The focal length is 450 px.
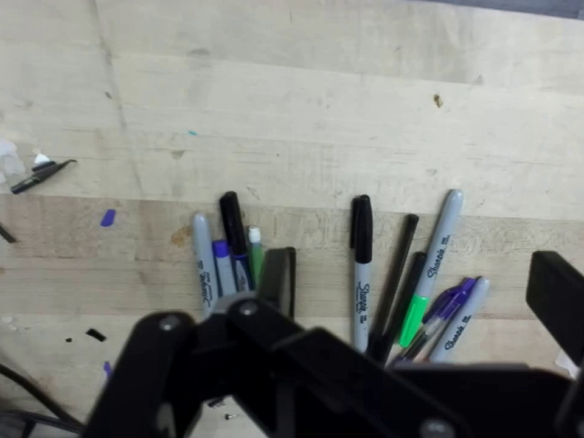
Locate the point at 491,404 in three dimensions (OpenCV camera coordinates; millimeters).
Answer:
(38, 36, 83)

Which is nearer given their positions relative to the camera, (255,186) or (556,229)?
(255,186)

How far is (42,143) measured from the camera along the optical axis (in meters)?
0.283

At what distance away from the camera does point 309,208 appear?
310 millimetres

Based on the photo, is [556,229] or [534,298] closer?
[534,298]

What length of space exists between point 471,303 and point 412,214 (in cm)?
9.0

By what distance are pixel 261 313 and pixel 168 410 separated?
1.38 inches

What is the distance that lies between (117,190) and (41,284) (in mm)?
92

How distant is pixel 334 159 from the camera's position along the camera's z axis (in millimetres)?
296

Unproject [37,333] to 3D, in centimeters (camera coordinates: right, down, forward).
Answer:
(-18.5, 8.4, 34.1)

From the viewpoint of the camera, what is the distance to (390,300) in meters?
0.336

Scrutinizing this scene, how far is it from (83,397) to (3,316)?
0.296 ft

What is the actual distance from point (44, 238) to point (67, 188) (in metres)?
0.041

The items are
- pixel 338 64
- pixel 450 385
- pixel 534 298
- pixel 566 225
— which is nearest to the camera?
pixel 450 385

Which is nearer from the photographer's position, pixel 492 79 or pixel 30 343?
pixel 492 79

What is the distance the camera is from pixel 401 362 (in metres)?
0.367

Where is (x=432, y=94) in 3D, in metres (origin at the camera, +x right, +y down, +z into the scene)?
(0.090, -0.080, 0.281)

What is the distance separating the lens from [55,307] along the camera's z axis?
332 millimetres

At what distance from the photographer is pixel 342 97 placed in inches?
10.99

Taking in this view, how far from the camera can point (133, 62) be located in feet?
0.874

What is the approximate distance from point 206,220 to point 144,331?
0.199 meters

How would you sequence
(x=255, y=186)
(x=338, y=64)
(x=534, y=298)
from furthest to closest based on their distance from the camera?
(x=255, y=186) → (x=338, y=64) → (x=534, y=298)

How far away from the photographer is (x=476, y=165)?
302 mm
